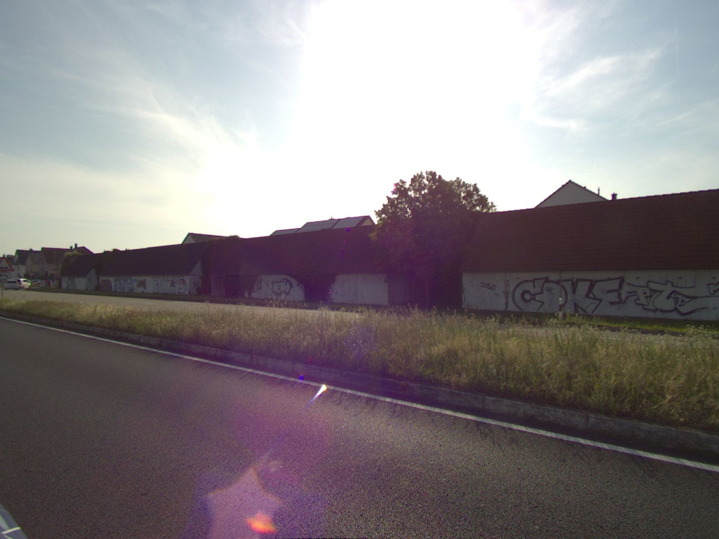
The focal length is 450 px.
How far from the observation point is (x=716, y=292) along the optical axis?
21912mm

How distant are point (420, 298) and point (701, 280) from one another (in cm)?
1718

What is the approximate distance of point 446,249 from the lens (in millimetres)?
29539

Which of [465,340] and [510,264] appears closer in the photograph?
[465,340]

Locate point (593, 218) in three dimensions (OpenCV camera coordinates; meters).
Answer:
(13.60, -2.88, 27.09)

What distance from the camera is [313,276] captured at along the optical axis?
1476 inches

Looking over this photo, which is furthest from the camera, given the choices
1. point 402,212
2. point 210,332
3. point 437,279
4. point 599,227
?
point 437,279

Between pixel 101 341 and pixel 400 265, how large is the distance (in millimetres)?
22277

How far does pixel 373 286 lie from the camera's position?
34.6m

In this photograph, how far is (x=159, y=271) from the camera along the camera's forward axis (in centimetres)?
5706

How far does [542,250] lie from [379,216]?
10.9m

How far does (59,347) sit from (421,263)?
22.8m

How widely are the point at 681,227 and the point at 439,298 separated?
1495 cm

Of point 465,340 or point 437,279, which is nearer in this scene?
point 465,340

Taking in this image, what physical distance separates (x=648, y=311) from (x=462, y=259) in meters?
11.9

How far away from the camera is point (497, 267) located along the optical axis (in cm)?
2835

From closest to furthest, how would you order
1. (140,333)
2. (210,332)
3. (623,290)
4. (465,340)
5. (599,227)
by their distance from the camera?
1. (465,340)
2. (210,332)
3. (140,333)
4. (623,290)
5. (599,227)

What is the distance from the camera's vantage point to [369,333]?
7490mm

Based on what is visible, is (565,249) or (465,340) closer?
(465,340)

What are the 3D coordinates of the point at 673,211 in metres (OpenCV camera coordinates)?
(16.45, -2.95, 24.71)

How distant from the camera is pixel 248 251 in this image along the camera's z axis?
157 feet

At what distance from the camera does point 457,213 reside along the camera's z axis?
1217 inches

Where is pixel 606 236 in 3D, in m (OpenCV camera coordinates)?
(13.68, -1.82, 25.84)
